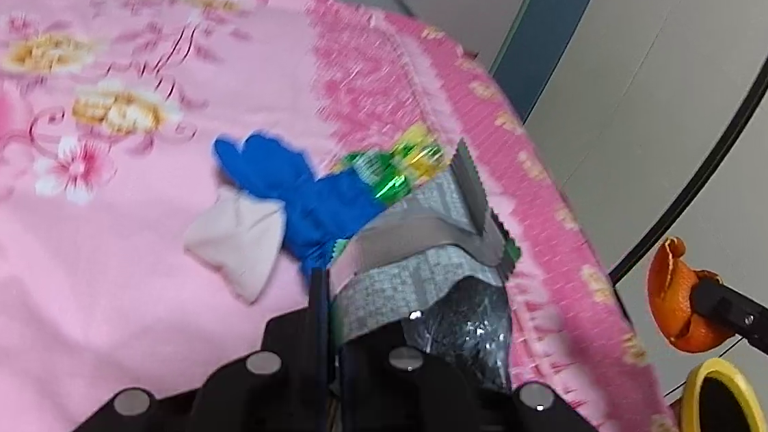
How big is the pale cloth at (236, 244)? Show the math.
True size: about 5.3 cm
Edge pixels: (216, 272), (270, 200)
Size in pixels = sqrt((270 - 216)^2 + (272 - 200)^2) = 90 px
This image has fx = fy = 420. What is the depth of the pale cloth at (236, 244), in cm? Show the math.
Distance = focal length * true size / size in pixels = 420 * 5.3 / 90 = 24.7 cm
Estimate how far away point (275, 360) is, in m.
0.076
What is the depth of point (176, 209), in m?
0.271
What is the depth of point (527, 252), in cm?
33.7
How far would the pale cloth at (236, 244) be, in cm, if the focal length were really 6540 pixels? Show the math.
Distance = focal length * true size / size in pixels = 6540 * 5.3 / 90 = 385.1 cm
